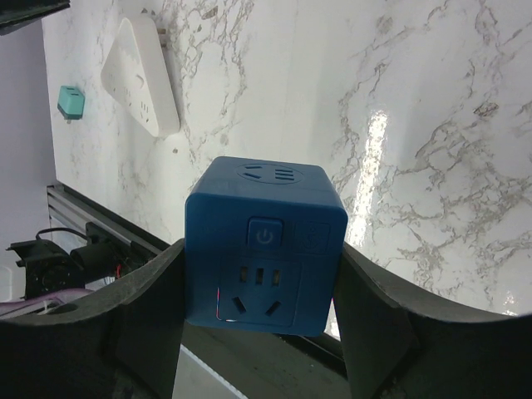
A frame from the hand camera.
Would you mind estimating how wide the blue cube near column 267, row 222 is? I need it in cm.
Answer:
5.7 centimetres
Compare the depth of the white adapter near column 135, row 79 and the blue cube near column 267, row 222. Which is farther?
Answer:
the white adapter
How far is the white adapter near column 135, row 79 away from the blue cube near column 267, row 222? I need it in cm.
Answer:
34.4 centimetres
